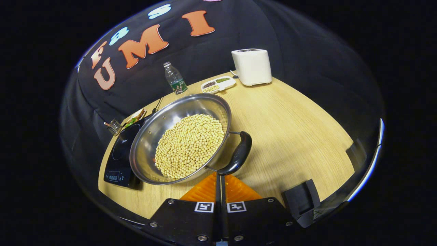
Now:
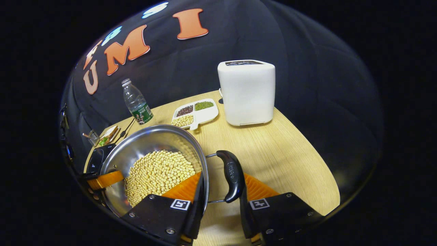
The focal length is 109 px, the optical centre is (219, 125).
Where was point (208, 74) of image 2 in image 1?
[219, 62]
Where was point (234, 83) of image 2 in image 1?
[245, 61]
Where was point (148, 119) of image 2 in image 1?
[185, 89]
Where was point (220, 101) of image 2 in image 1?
[234, 77]
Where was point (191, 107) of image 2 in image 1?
[213, 82]
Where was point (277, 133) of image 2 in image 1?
[279, 89]
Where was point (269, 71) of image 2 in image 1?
[265, 53]
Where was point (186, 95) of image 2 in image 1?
[204, 78]
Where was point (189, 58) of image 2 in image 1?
[203, 50]
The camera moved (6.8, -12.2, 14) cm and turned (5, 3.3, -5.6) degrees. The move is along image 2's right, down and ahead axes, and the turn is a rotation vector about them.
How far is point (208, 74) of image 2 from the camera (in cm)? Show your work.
In image 1: (219, 62)
Lens distortion: too large to triangulate
Depth by eye ≈ 52.8 cm
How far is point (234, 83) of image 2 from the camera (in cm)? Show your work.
In image 1: (245, 61)
Lens distortion: too large to triangulate
Depth by eye ≈ 19.1 cm
